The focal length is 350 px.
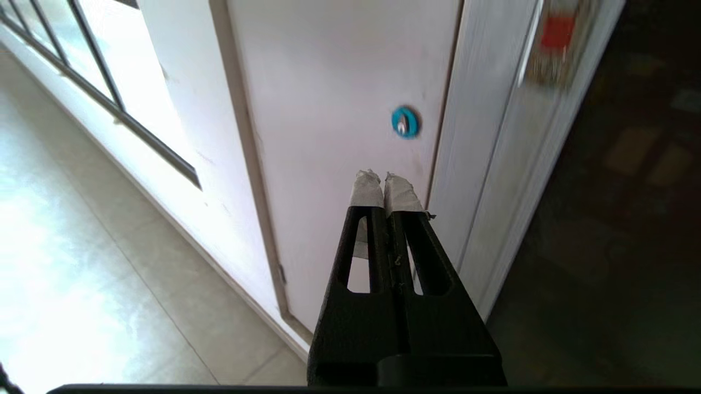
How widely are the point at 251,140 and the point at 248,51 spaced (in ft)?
0.806

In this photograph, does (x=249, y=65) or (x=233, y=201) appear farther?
(x=233, y=201)

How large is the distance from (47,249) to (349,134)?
215.0cm

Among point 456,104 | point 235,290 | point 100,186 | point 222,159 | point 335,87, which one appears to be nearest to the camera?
point 456,104

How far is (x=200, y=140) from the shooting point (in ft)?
3.524

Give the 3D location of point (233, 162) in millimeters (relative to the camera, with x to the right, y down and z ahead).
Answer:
(-327, -98, 983)

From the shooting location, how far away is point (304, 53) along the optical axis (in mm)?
603

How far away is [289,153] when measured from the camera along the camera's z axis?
2.650 feet

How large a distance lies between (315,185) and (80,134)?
2.850 m

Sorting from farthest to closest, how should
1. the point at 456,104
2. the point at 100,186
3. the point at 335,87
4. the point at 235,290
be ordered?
1. the point at 100,186
2. the point at 235,290
3. the point at 335,87
4. the point at 456,104

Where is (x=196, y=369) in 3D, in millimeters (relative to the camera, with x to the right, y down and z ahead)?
(-620, 690, 1411)

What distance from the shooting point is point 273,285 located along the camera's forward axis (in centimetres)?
127.3

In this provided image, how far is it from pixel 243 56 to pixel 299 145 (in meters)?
0.223

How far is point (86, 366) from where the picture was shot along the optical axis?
1432 millimetres

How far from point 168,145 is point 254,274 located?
2.377 ft

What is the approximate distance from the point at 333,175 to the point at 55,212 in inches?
89.80

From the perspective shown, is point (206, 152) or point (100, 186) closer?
point (206, 152)

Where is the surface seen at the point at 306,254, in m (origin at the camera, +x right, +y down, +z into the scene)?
(-0.125, 0.161, 1.002)

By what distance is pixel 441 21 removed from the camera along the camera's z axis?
40.3cm

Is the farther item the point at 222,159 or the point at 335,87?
the point at 222,159

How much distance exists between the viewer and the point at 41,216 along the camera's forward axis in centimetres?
211.9

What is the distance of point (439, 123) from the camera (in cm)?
47.9

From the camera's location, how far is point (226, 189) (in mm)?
1122
